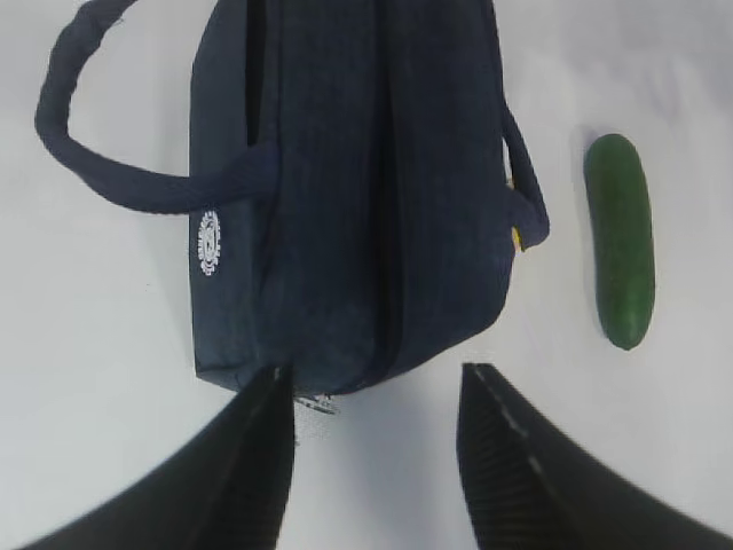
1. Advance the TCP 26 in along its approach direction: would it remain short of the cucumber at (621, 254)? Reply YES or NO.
NO
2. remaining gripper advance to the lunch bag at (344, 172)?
Estimated 9.8 cm.
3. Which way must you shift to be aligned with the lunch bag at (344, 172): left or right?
The answer is left.
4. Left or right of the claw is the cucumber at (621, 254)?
Right.
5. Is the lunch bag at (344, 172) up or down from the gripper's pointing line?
The gripper should go up.
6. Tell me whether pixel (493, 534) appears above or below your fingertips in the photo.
Pixel (493, 534) appears below the fingertips in the photo.
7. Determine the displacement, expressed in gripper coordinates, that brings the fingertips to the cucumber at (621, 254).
It's 18.7 cm to the right, 7.9 cm down and 29.7 cm forward.
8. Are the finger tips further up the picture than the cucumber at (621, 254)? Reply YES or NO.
NO.
